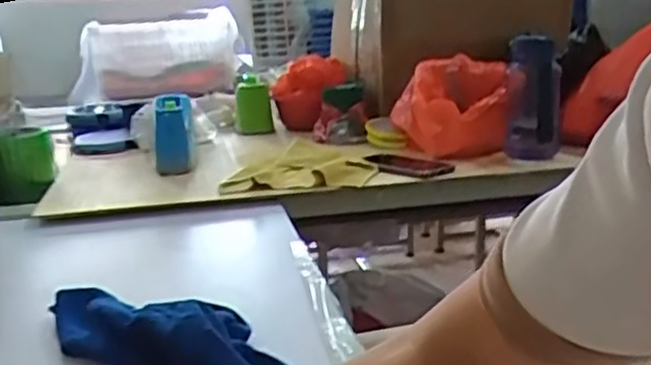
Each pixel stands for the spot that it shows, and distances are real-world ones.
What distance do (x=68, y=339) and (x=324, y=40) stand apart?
191.6 cm

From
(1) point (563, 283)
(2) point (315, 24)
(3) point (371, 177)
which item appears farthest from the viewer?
(2) point (315, 24)

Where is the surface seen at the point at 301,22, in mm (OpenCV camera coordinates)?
(-76, -513, 2218)

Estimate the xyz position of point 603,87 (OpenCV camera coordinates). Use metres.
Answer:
(0.476, -0.162, 1.187)

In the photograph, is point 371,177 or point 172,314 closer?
point 172,314

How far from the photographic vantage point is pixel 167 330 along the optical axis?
1.794ft

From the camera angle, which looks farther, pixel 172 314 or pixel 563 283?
pixel 172 314

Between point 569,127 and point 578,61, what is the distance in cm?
12.1

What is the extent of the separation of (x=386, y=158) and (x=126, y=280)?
544 mm

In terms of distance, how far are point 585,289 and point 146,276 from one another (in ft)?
2.377

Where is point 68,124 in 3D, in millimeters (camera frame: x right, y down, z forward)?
(-543, -123, 1455)

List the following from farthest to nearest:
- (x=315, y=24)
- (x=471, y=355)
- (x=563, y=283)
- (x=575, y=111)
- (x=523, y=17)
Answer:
(x=315, y=24) → (x=523, y=17) → (x=575, y=111) → (x=471, y=355) → (x=563, y=283)

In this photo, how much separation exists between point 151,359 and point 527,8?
1.058 meters

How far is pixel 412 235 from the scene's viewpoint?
9.101 ft

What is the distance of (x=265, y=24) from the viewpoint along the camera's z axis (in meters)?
2.074

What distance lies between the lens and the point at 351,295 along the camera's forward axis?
6.307 feet

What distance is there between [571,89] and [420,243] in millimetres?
1672

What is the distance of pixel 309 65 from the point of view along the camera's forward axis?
139.7 centimetres

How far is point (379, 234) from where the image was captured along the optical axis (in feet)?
4.415

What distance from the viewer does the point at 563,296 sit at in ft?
0.872

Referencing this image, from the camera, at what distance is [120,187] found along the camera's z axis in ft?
3.377

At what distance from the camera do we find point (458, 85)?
45.41 inches
